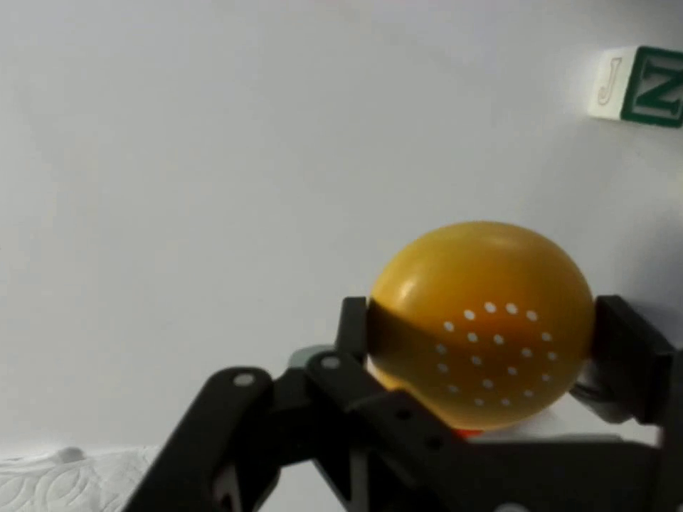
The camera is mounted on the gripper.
depth to pixel (504, 441): 9.5cm
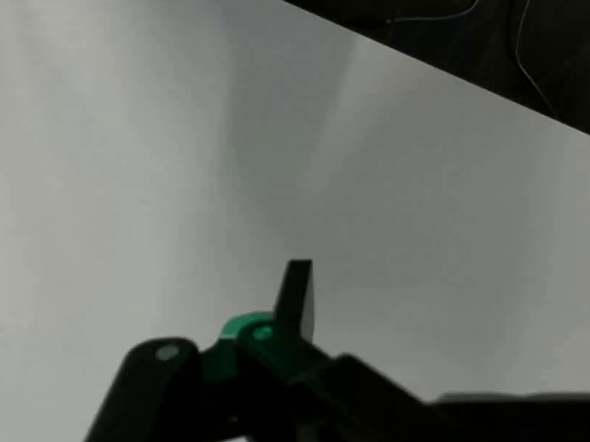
depth to pixel (192, 249): 49.3cm
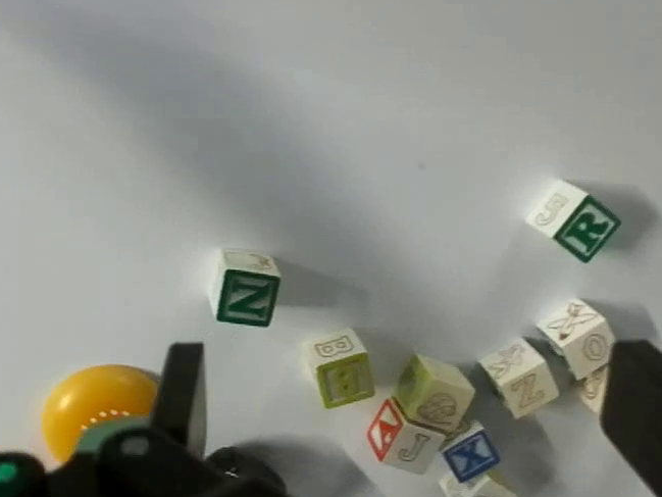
depth to the blocks at (438, 390): 43.1cm
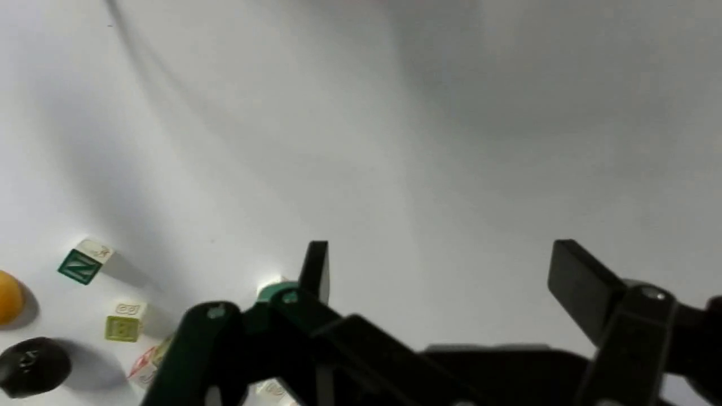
depth to the block at (80, 266): 38.8cm
